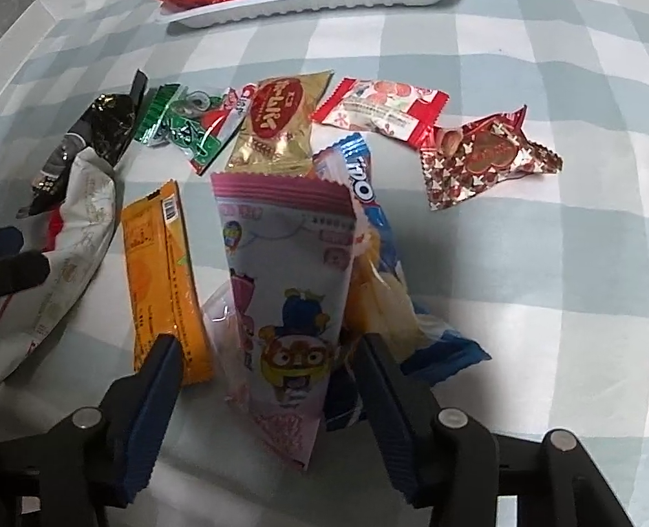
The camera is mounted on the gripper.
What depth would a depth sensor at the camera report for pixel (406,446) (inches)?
Pixel (406,446) is at a depth of 3.0in.

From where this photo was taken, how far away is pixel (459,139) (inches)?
Along the camera's viewing axis, pixel (459,139) is 6.7in out.

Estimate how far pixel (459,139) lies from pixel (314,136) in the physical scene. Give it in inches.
A straight line from pixel (314,136) to pixel (459,139) would be 3.2in long.

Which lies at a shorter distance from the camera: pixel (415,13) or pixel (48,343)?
Between pixel (415,13) and pixel (48,343), the lens is nearest to pixel (48,343).

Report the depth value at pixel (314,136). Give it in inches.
From the lens, pixel (314,136) is about 8.3in away.

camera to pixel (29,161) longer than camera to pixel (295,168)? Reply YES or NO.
YES

